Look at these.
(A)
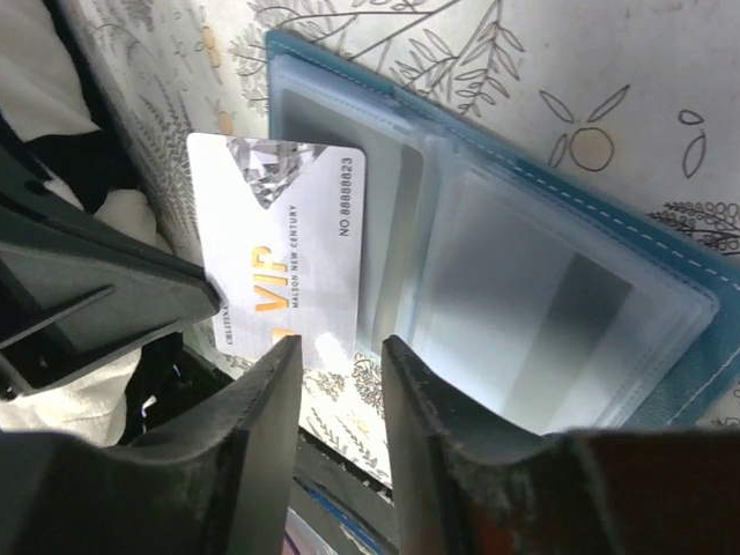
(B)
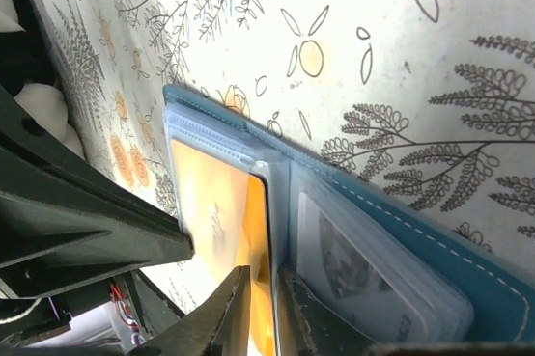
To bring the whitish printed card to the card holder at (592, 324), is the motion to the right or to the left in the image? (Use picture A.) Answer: right
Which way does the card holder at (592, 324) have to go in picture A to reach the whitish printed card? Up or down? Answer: up
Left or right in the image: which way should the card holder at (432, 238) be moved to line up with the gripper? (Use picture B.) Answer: left
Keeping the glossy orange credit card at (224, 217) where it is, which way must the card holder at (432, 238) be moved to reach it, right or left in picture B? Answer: left
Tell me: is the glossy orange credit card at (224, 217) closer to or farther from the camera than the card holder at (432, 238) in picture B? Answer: farther
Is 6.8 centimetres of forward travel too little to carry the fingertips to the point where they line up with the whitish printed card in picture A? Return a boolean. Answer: False
